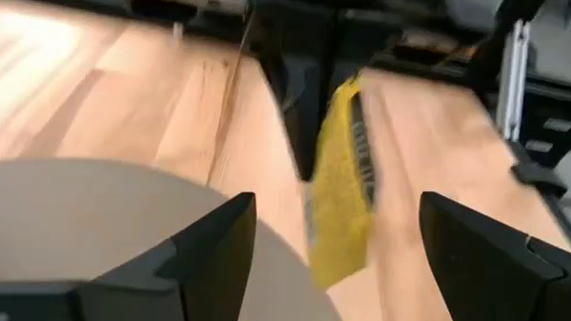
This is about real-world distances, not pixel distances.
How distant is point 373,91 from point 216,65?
19.4 centimetres

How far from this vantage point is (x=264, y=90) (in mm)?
411

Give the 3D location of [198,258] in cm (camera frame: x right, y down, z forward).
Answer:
(-1.6, 1.8, 6.9)

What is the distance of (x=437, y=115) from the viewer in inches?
17.54

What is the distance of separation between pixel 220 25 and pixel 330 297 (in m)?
0.35

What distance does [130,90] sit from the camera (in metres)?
0.36

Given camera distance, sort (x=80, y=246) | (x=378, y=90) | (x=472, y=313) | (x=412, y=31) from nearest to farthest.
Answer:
(x=472, y=313) → (x=412, y=31) → (x=80, y=246) → (x=378, y=90)

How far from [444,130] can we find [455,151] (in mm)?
39

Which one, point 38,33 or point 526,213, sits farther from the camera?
point 38,33

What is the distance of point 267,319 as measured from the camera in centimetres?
22.9

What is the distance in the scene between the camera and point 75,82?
35.7 centimetres

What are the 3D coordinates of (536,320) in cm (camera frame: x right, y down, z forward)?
(4.1, 2.6, 5.9)

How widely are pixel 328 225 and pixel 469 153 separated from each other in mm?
327

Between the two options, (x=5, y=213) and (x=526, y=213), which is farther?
(x=526, y=213)

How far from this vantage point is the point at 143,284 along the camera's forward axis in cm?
6.1

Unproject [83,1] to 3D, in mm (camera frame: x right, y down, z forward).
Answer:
(-247, -195, 455)

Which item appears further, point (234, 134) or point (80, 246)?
point (234, 134)

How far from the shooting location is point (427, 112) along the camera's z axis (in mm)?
448

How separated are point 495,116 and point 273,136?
0.31m

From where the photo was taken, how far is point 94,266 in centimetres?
23.3

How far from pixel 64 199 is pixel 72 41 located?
0.743 feet

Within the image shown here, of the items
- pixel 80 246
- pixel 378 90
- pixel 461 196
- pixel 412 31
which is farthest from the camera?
pixel 378 90

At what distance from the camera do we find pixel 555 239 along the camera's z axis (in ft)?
1.07
